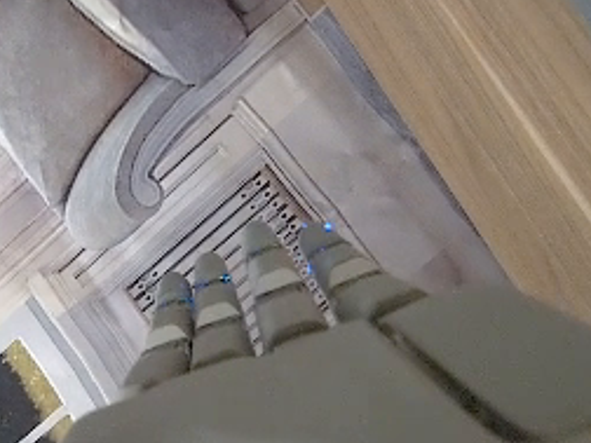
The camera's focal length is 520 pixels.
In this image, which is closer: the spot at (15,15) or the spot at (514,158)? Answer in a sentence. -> It looks like the spot at (514,158) is nearer.
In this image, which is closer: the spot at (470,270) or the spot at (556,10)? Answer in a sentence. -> It looks like the spot at (556,10) is nearer.
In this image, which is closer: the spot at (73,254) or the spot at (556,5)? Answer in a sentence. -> It looks like the spot at (556,5) is nearer.
